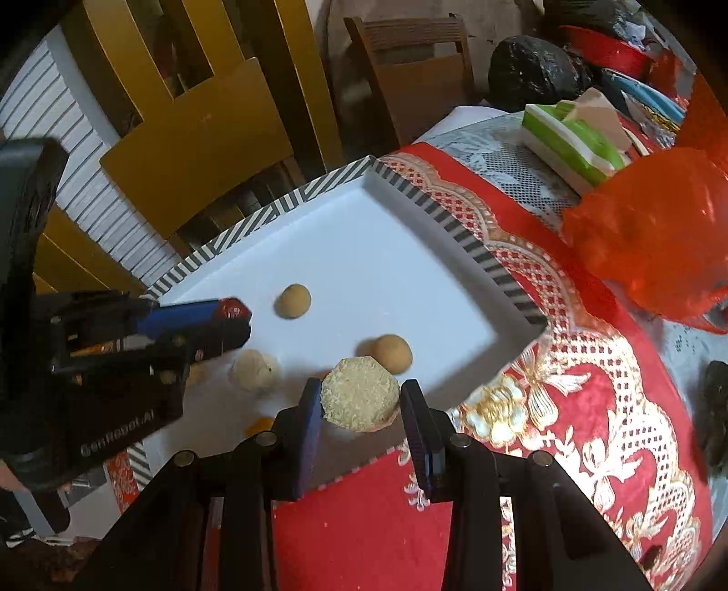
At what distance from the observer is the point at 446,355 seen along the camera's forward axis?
0.187 metres

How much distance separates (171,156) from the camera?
0.410 m

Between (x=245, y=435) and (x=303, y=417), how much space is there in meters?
0.125

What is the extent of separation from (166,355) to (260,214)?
0.179 metres

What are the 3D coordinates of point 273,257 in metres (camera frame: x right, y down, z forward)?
(-0.080, -0.052, 0.249)

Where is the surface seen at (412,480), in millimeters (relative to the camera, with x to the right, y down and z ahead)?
(34, 110, 156)

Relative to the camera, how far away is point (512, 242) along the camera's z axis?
22.1cm

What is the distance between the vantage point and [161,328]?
0.406 ft

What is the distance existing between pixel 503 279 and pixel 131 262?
0.797 m

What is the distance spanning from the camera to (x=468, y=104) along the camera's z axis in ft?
2.060

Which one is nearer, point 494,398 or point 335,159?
point 494,398

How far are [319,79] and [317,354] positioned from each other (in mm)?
674

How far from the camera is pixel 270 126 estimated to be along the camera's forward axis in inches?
19.05

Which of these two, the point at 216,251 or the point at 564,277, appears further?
the point at 216,251

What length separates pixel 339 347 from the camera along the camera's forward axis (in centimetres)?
20.2

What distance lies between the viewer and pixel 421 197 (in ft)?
0.711

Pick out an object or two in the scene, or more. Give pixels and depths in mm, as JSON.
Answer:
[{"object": "tray", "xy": [387, 254], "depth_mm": 232}, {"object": "longans", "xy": [295, 301], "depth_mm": 203}, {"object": "resting cake", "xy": [255, 369], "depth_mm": 183}]
